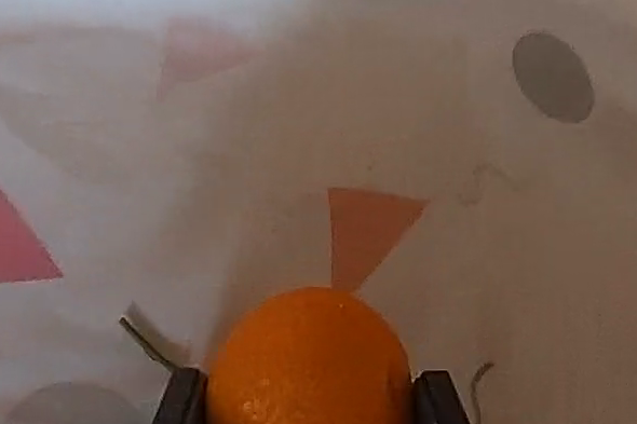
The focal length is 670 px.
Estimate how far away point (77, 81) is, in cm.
15.0
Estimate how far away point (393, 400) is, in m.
0.10
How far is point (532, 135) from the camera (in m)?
0.18
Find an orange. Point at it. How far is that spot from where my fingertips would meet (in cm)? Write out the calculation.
Where the fingertips would meet: pixel (306, 387), depth ≈ 13.1 cm
Orange: pixel (310, 380), depth ≈ 9.9 cm
Ahead = object depth - fingertip depth = 9.9 - 13.1 = -3.2 cm
Right of the fingertips ≈ 0.1 cm
Down from the fingertips ≈ -0.9 cm
Straight-line distance = sqrt(ahead^2 + right^2 + down^2) = sqrt((-3.2)^2 + 0.1^2 + (-0.9)^2) = 3.3 cm
